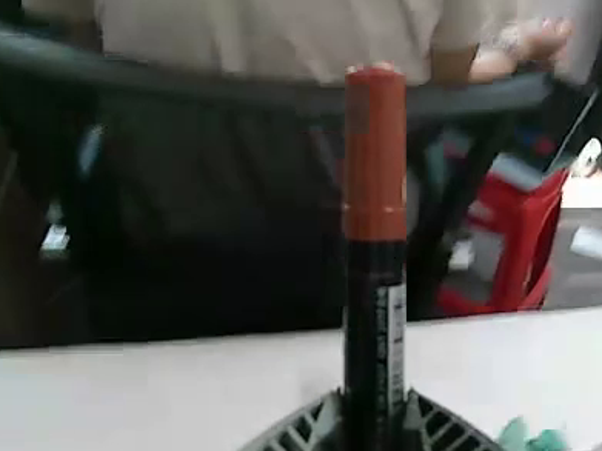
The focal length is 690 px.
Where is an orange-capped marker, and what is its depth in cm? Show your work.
Location: (371, 243)
Endpoints: (345, 357), (404, 357)
Size in pixels = 404 - 345 = 59 px
True size: about 1.1 cm
Depth = focal length * true size / size in pixels = 690 * 1.1 / 59 = 12.9 cm
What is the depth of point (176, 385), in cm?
51.8
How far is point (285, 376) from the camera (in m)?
0.526
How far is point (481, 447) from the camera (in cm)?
11.4
